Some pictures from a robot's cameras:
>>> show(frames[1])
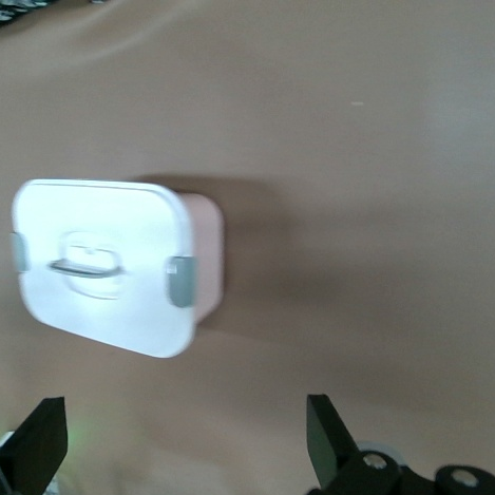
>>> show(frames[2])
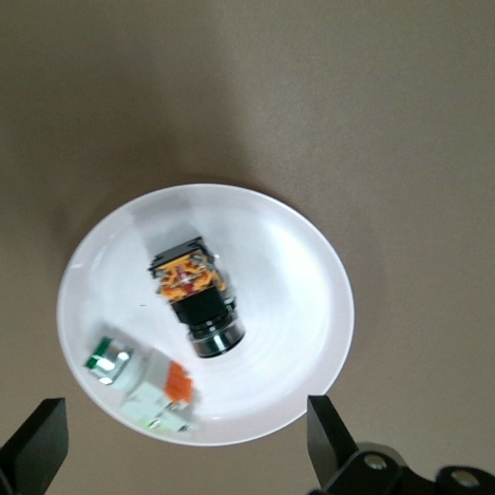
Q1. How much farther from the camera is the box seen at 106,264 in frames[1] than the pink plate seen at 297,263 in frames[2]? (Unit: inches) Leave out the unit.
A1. 12.6

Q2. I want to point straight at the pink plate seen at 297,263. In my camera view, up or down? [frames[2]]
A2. up

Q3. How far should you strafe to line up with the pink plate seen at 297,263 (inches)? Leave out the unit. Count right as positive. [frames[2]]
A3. +2.5

